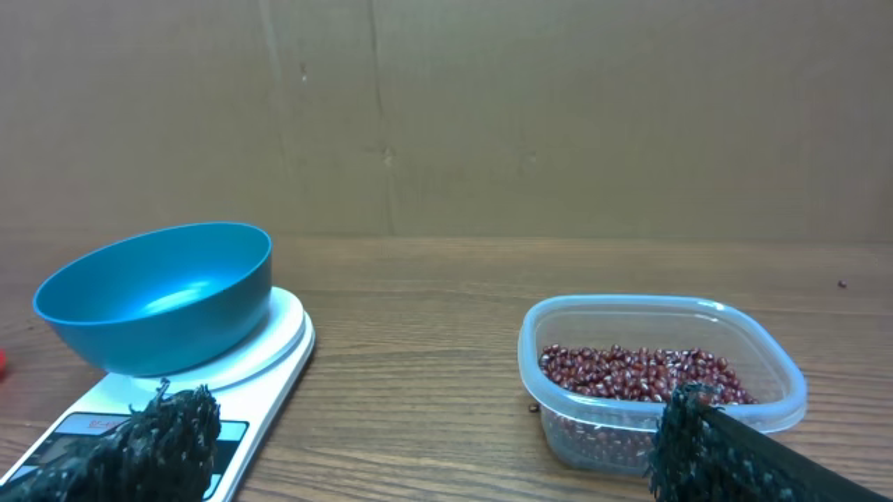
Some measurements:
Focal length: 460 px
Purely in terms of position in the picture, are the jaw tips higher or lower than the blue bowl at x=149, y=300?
In the picture, the jaw tips appear lower than the blue bowl at x=149, y=300.
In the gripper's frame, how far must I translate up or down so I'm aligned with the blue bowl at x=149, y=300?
The gripper's vertical error to the blue bowl at x=149, y=300, expressed in its own frame, is 14.5 centimetres down.
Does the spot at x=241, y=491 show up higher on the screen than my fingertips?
Nope.
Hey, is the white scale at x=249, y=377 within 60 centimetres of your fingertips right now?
yep
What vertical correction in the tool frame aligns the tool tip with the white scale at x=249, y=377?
For the arm to point straight at the white scale at x=249, y=377, its up/down shift in the tool frame is 16.3 centimetres down.
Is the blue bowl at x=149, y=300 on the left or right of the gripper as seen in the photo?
Aligning the TCP with the blue bowl at x=149, y=300 requires a shift to the left.
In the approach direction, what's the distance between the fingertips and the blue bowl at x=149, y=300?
The gripper's remaining advance to be level with the blue bowl at x=149, y=300 is 28.5 centimetres.
